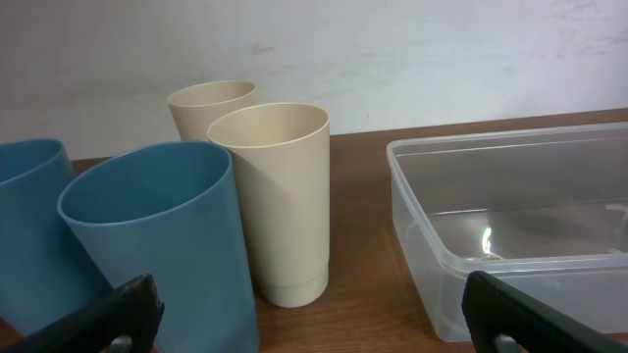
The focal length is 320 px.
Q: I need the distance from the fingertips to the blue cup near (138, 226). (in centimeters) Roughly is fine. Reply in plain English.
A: Around 11cm to the blue cup near (138, 226).
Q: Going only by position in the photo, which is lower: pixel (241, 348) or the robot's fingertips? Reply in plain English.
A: In the photo, pixel (241, 348) appears lower than the robot's fingertips.
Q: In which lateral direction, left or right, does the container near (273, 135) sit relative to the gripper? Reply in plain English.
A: left
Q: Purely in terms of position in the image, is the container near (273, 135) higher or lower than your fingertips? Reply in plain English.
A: The container near (273, 135) is higher in the image.
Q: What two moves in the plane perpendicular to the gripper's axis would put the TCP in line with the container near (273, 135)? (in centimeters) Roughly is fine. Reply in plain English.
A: Move the gripper 4cm to the left and 2cm down.
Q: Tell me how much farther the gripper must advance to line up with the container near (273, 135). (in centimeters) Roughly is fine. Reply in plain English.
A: 21cm along the approach axis.
